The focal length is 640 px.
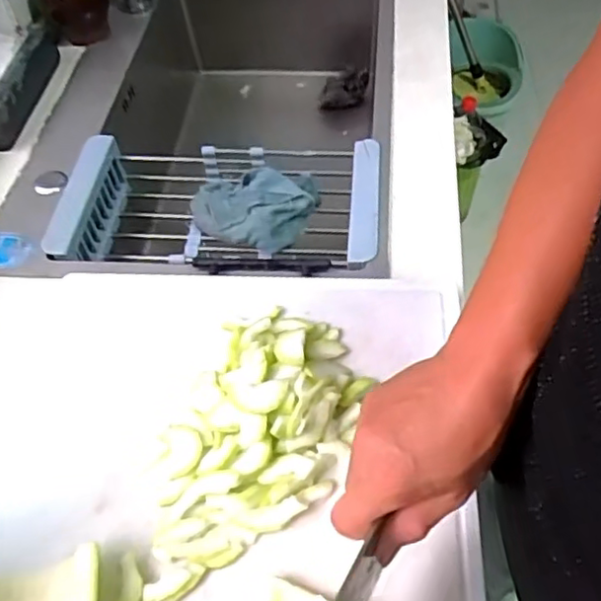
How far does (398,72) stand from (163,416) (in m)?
0.552

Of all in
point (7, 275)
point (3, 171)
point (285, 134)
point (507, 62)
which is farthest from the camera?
point (507, 62)

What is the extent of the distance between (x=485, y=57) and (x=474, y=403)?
1.569 metres

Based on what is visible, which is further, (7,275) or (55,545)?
(7,275)

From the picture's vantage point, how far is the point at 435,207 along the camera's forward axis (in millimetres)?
712

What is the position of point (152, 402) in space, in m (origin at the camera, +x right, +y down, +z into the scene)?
(-0.127, 0.088, 0.563)

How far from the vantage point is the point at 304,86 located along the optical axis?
1128mm

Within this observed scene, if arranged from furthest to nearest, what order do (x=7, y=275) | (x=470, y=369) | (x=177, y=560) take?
(x=7, y=275)
(x=177, y=560)
(x=470, y=369)

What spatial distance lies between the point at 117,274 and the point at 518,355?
434 mm

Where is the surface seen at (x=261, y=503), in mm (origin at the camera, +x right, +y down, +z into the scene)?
(-29, 155, 492)

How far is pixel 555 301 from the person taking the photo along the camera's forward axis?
1.101ft

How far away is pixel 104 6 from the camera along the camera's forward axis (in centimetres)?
88.5

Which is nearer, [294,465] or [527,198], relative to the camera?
[527,198]

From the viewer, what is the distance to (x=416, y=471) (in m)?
0.339

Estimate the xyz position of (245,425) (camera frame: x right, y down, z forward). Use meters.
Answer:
(-0.044, 0.101, 0.519)

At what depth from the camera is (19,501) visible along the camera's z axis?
0.523m

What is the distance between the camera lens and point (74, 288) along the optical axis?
2.139 feet

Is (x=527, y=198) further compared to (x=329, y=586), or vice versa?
(x=329, y=586)

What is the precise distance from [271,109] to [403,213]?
0.517 metres

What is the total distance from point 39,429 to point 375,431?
34.5 centimetres

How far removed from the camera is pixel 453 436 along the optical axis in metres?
0.342

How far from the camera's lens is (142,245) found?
0.807 m

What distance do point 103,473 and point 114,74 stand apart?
0.622 meters
